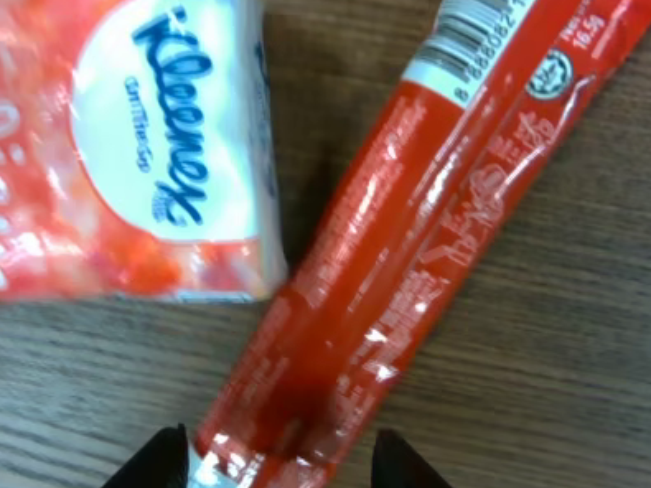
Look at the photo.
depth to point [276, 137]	10.6 centimetres
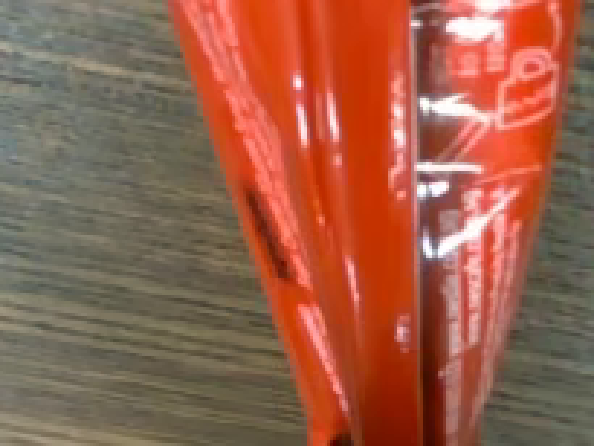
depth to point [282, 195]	6.9 centimetres
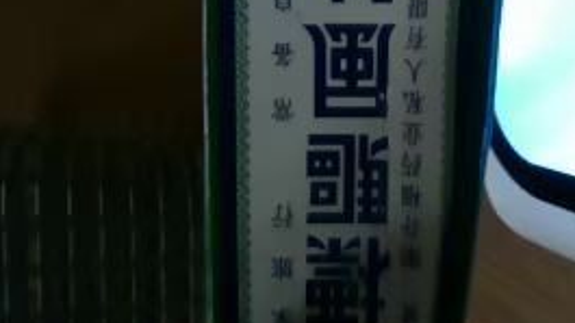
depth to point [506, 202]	23.9 centimetres
